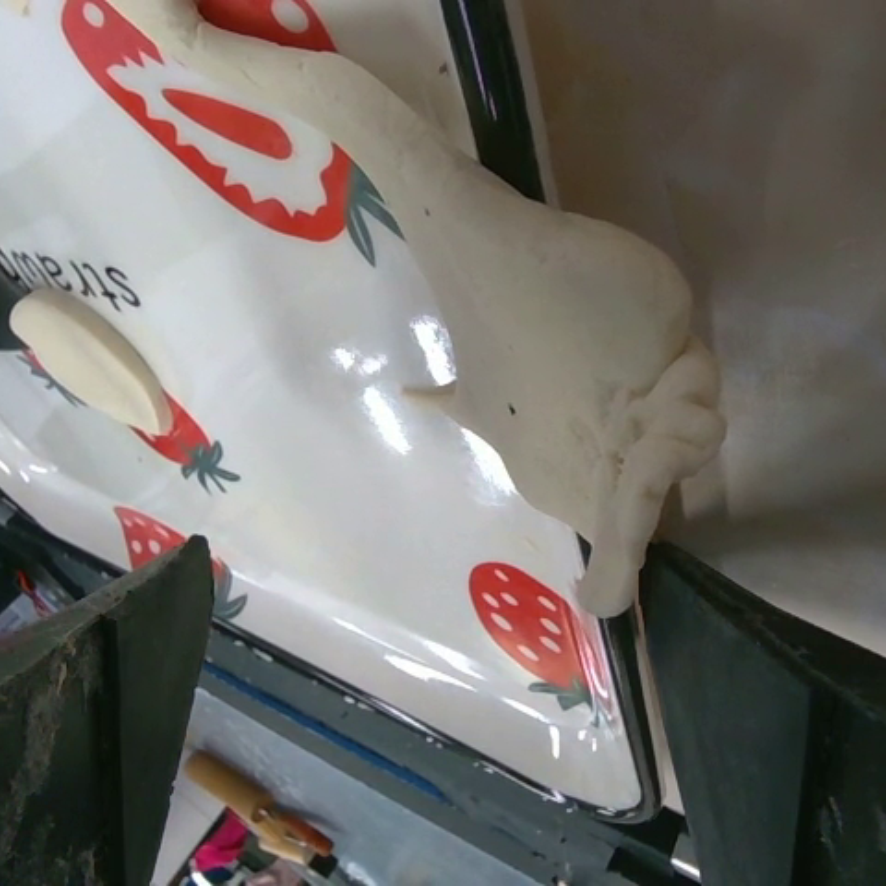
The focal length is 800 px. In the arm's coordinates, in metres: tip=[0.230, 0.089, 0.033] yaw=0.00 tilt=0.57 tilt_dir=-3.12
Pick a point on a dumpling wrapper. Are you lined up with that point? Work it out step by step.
Dumpling wrapper: at (93, 357)
Going straight down, the gripper lands at: (482, 484)
Offset right in the picture: about -0.119 m
Offset up in the picture: about -0.025 m (measured in the arm's xy plane; from this camera angle, the point appears above the landing spot)
Picture right, in the arm's axes = (cos(yaw), sin(yaw)) = (cos(0.00), sin(0.00)) = (1.000, 0.000)
Picture up, in the arm's axes = (-sin(yaw), cos(yaw)) = (0.000, 1.000)
Move = offset right * picture right + offset up * picture up = -0.119 * (1.000, 0.000) + (-0.025) * (0.000, 1.000) = (-0.119, -0.025) m
Goal = tip + move = (0.230, 0.089) + (-0.119, -0.025) = (0.111, 0.064) m
Length of the move = sqrt((-0.119)^2 + (-0.025)^2) = 0.122 m
Lined up (within 0.02 m)? 0.122 >= 0.02, so no
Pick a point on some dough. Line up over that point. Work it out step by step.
Dough: at (550, 351)
Going straight down, the gripper lands at: (482, 484)
Offset right in the picture: about 0.019 m
Offset up in the picture: about 0.062 m
Picture right, in the arm's axes = (cos(yaw), sin(yaw)) = (cos(0.00), sin(0.00)) = (1.000, 0.000)
Picture up, in the arm's axes = (-sin(yaw), cos(yaw)) = (0.000, 1.000)
Move = offset right * picture right + offset up * picture up = 0.019 * (1.000, 0.000) + 0.062 * (0.000, 1.000) = (0.019, 0.062) m
Goal = tip + move = (0.230, 0.089) + (0.019, 0.062) = (0.249, 0.151) m
Length of the move = sqrt(0.019^2 + 0.062^2) = 0.065 m
Lined up already (within 0.02 m)? 0.065 >= 0.02, so no
